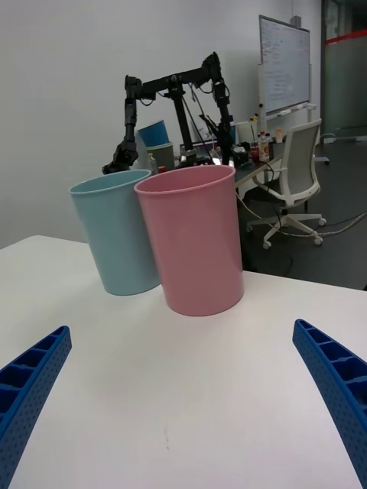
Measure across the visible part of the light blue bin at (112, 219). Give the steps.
Physical span ≈ 26.5 cm
Edge pixels: (108, 175), (137, 293)
Apparent span = √((137 − 108)² + (293 − 175)²) = 122 px
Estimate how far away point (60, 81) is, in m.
1.682
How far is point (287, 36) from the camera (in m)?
3.548
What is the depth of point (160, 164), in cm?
215.6
